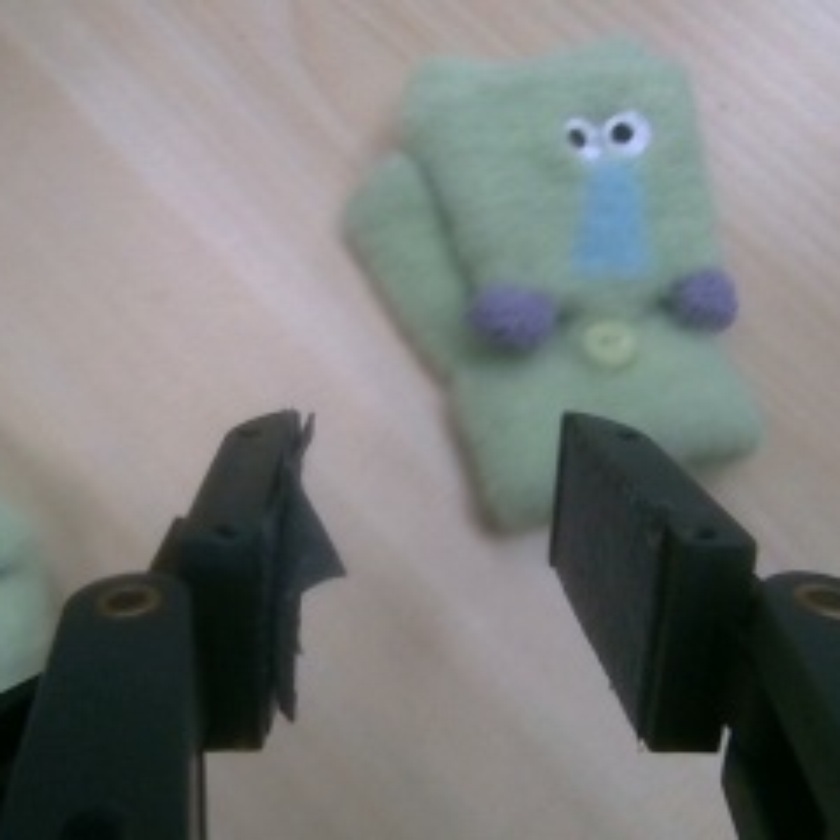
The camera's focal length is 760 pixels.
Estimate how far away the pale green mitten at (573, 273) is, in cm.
16.6
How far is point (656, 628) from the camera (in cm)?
7.2
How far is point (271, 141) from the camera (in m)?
0.191
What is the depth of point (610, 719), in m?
0.153
